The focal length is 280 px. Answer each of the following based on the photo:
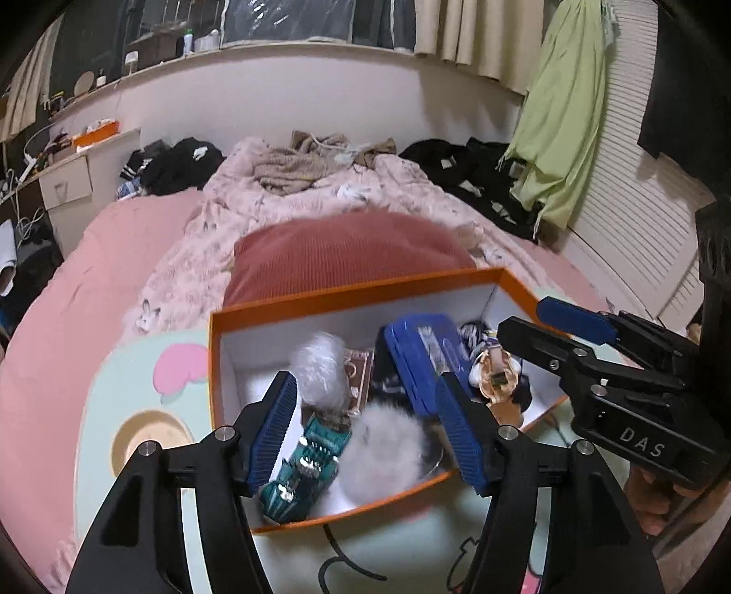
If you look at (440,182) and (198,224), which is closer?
(198,224)

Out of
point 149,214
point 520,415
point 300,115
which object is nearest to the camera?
point 520,415

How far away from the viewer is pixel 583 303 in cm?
64.8

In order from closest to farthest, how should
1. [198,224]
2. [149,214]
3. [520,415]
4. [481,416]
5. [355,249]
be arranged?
1. [481,416]
2. [520,415]
3. [355,249]
4. [198,224]
5. [149,214]

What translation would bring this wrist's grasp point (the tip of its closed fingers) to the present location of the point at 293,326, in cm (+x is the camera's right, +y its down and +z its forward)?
(-4.4, -2.1, 4.7)

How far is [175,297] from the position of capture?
43.1 cm

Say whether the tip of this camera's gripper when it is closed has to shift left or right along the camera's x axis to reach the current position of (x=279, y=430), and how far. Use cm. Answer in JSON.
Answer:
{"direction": "left", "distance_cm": 2.8}

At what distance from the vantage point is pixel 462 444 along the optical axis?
76 millimetres

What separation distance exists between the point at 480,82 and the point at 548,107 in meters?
0.449

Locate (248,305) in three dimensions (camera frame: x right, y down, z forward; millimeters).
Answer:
(-69, 0, 159)

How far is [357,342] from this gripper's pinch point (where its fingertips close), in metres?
0.075

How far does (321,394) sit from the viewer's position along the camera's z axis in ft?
0.482

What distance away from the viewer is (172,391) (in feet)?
0.563

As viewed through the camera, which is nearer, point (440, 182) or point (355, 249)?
point (355, 249)

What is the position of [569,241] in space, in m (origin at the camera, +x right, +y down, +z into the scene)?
(0.805, -0.254, 0.855)

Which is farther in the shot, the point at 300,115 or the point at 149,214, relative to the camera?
the point at 300,115

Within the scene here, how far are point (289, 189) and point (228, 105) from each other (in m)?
0.596

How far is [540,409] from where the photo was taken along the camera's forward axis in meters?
0.189

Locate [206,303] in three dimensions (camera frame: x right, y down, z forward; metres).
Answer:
(-0.260, -0.005, 0.415)

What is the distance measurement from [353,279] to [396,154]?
1036 millimetres

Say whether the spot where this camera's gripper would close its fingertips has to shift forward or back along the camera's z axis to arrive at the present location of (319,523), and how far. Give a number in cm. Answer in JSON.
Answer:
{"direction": "back", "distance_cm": 4.8}

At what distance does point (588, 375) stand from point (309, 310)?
157mm

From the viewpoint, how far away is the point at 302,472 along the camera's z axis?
130mm

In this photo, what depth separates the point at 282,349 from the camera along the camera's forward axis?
0.606ft

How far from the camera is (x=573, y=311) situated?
0.465 ft

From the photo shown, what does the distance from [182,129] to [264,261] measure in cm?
117.5

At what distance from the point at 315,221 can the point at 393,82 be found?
3.375ft
